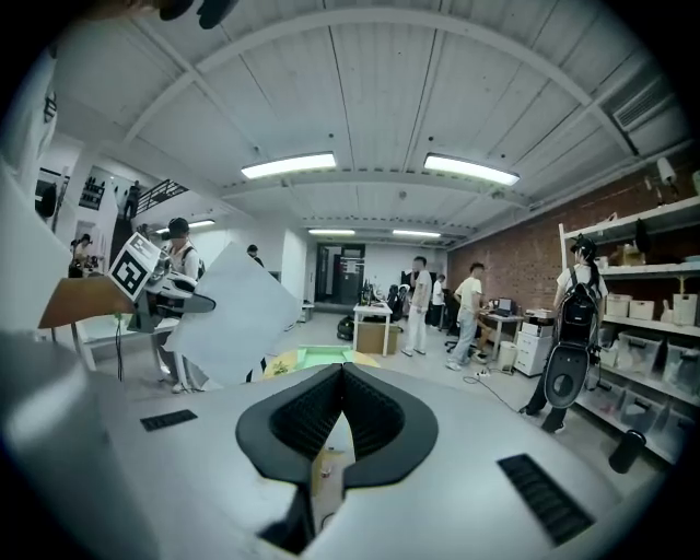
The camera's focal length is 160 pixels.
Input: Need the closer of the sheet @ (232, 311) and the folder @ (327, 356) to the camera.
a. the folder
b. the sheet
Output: b. the sheet
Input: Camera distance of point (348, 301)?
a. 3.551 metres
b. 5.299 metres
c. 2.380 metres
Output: b. 5.299 metres
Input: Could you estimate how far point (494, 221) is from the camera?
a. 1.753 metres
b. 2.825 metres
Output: b. 2.825 metres
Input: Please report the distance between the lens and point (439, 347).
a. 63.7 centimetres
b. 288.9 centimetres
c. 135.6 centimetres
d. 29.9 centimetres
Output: b. 288.9 centimetres
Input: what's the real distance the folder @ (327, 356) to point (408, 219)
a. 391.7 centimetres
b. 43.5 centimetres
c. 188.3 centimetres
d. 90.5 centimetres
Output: a. 391.7 centimetres
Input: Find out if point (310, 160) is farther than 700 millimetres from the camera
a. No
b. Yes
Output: b. Yes
